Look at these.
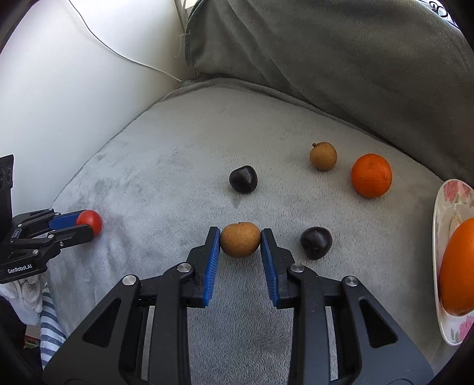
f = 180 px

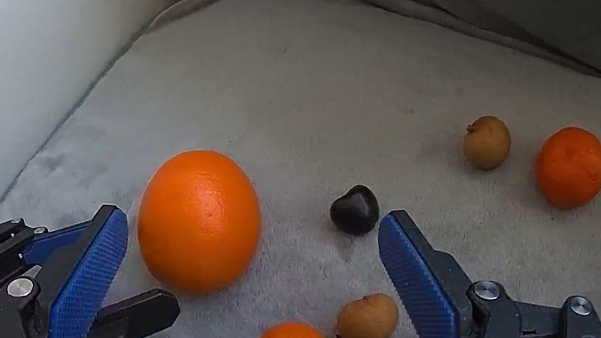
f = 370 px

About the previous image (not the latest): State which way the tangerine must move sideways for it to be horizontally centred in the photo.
left
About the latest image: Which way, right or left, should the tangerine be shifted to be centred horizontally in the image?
right
